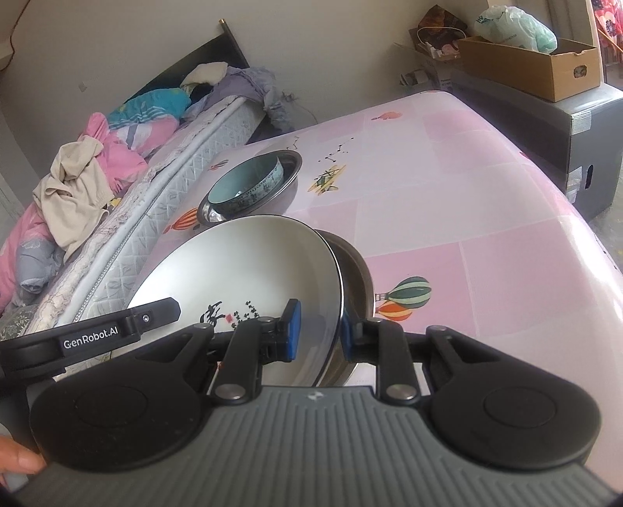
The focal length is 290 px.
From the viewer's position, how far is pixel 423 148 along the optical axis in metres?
0.374

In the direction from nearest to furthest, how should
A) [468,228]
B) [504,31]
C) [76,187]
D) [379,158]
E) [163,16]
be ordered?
1. [468,228]
2. [379,158]
3. [504,31]
4. [76,187]
5. [163,16]

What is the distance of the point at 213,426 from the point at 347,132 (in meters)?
0.530

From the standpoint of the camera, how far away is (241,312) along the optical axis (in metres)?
0.181

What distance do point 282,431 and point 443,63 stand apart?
1612 mm

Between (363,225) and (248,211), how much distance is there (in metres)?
0.138

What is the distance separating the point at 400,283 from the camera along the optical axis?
0.237 meters

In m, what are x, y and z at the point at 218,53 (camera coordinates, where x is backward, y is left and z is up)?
(-1.562, 0.637, 1.204)

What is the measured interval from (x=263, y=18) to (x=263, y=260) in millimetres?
1881

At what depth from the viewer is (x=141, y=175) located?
0.905m

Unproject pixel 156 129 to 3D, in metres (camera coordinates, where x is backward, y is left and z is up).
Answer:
(-1.173, 0.756, 0.511)

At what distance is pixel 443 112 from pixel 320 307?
0.444m

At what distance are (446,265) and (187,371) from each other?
221mm

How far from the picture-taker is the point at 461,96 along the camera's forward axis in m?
0.863

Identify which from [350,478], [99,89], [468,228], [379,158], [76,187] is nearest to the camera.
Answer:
[350,478]

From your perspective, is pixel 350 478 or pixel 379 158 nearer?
pixel 350 478

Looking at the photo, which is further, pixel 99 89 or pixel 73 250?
pixel 99 89

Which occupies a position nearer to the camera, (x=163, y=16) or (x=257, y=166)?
(x=257, y=166)

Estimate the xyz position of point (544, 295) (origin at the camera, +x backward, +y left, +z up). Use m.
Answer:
(-0.165, -0.171, -0.043)

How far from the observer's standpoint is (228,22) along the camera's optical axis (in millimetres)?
1444

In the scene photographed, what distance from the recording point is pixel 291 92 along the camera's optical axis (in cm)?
177.5

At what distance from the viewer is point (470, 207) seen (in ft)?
0.860

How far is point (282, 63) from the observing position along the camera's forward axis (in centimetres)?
164.2
